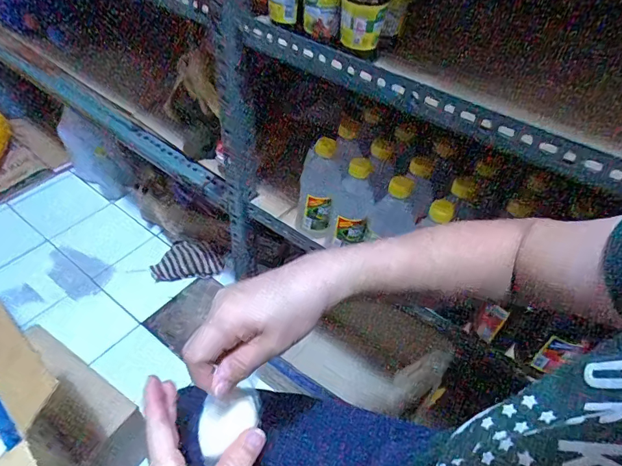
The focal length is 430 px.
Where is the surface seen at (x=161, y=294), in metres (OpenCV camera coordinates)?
(-0.380, 0.158, 1.092)

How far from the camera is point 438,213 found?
1.814ft

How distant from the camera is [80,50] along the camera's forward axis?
2.823ft

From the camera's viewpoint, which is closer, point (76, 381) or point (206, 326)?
point (206, 326)

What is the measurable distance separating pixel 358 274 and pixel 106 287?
962 mm

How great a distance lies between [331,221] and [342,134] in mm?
168

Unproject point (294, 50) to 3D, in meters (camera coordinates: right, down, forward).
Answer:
(-0.019, -0.209, 0.491)

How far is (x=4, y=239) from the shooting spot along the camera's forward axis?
1.160 metres

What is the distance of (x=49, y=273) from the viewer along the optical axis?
3.668 ft

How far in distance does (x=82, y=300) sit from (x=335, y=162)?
2.675 feet

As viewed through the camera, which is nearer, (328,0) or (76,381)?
(328,0)

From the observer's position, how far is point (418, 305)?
0.342 meters

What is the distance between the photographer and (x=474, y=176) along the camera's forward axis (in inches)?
18.72

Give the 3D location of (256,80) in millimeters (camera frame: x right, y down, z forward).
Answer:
(-75, -208, 582)

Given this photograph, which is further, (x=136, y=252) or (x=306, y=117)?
(x=136, y=252)

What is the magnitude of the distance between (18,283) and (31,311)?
10.0 centimetres

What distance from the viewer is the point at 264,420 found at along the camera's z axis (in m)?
0.336

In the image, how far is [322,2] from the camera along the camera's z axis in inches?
17.85

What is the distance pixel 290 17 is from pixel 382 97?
14.6 centimetres

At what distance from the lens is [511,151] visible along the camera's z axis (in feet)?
1.353

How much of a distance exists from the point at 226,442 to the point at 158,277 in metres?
0.843

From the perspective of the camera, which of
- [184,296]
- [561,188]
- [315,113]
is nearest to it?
[561,188]

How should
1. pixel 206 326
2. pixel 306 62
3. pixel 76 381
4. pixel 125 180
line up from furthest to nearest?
pixel 125 180
pixel 76 381
pixel 306 62
pixel 206 326
